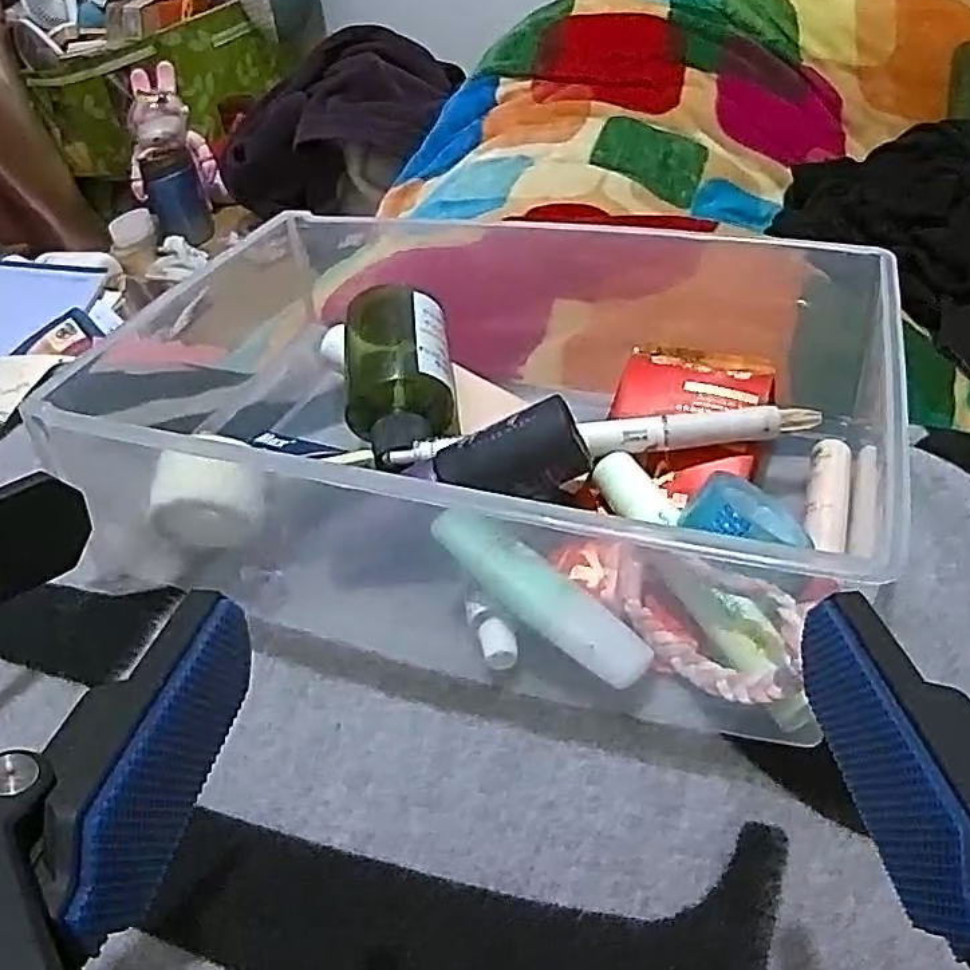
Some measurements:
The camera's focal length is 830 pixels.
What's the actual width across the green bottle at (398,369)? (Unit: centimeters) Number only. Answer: 4.0
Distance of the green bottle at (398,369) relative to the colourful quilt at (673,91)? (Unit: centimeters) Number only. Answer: 58.4
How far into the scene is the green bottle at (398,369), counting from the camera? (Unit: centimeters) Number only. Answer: 29.5
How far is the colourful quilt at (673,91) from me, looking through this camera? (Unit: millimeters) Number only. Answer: 766
